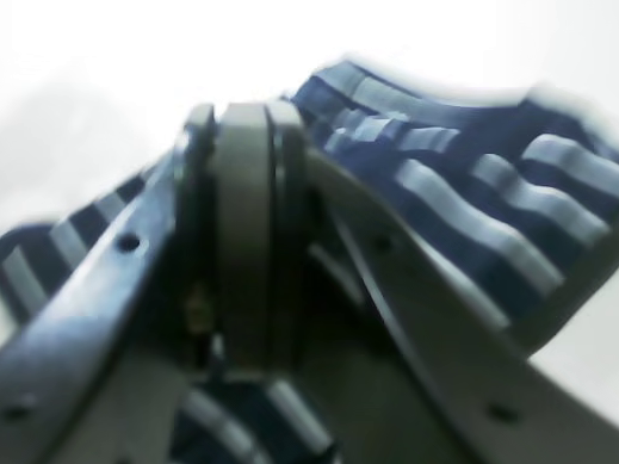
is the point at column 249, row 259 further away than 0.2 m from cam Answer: no
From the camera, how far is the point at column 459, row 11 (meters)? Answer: around 0.378 m
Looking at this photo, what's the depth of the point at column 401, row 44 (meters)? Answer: around 0.377 m
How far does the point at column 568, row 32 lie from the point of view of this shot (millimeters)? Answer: around 350 mm
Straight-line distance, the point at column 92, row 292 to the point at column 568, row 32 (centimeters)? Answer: around 33.8 cm
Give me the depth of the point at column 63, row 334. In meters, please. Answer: around 0.068 m
